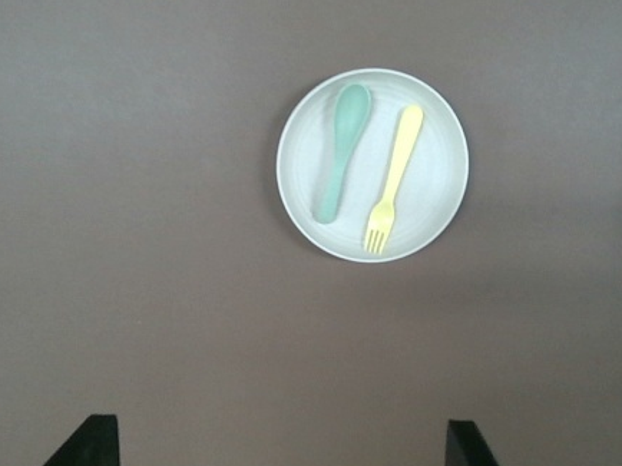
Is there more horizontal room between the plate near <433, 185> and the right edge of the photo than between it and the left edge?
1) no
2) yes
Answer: 1)
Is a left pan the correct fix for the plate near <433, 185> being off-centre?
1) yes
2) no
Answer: 2)
